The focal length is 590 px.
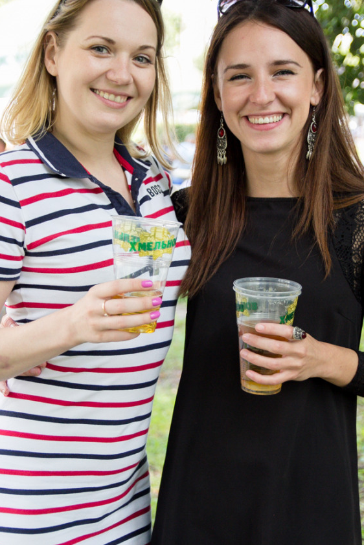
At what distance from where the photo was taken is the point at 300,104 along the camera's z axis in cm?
198

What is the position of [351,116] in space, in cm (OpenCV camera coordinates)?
(101, -93, 354)

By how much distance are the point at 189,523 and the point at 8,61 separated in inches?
370

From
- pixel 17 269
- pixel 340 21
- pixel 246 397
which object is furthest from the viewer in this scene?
pixel 340 21

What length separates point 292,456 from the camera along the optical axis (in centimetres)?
180

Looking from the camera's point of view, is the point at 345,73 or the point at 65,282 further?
the point at 345,73

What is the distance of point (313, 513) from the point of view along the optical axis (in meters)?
1.78

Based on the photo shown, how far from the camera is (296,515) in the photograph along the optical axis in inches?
70.1

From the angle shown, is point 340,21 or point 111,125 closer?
point 111,125

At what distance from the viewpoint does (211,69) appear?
87.6 inches

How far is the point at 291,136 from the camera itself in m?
2.01

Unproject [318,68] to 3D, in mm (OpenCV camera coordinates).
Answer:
(482, -721, 2099)

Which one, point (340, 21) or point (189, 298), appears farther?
point (340, 21)

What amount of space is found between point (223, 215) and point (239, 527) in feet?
3.40

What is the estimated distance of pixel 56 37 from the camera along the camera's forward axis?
1.85 m

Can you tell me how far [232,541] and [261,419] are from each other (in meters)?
0.39

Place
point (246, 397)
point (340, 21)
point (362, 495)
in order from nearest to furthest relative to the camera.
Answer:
1. point (246, 397)
2. point (340, 21)
3. point (362, 495)

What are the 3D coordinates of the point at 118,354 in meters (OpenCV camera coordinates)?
(-0.19, 0.24, 1.72)

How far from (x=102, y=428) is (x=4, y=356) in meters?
0.40

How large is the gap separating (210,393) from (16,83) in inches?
47.3

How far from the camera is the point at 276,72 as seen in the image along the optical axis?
198 cm

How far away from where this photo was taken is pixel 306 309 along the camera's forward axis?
185cm

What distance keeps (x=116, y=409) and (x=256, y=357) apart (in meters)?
0.46
